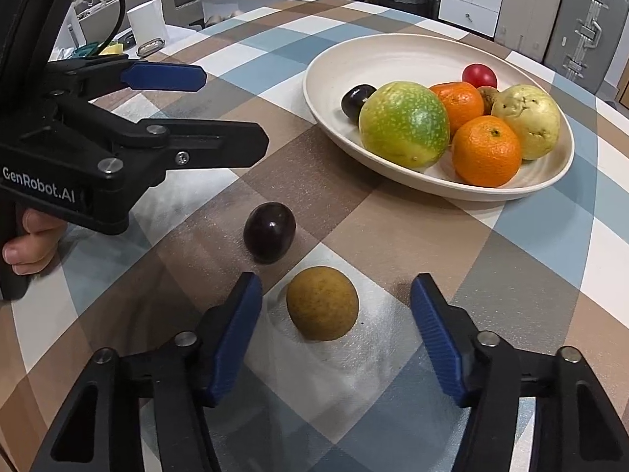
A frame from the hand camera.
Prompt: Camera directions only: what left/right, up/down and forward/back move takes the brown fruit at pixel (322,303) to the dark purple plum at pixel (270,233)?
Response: Left 2.3 cm; up 2.2 cm; forward 2.3 cm.

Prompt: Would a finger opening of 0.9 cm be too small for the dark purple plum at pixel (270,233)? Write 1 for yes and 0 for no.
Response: 1

